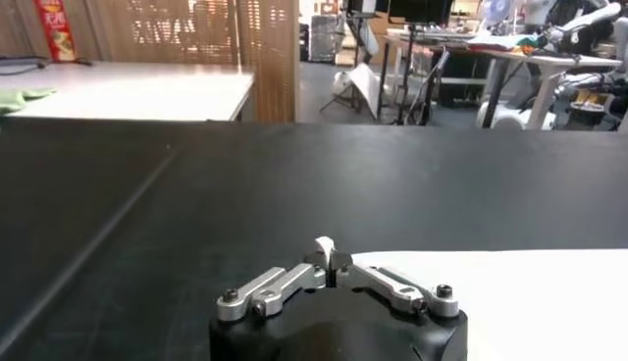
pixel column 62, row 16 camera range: 93 cm
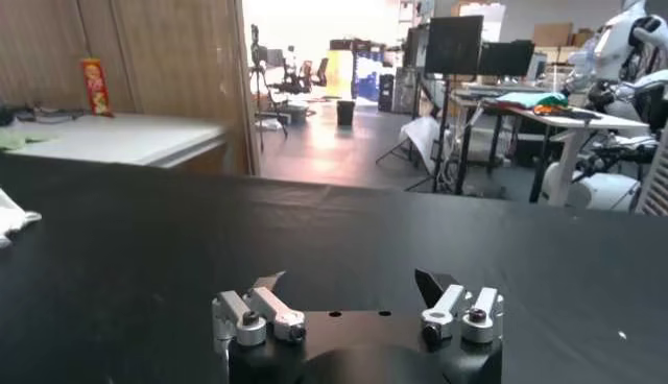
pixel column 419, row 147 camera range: 317 cm
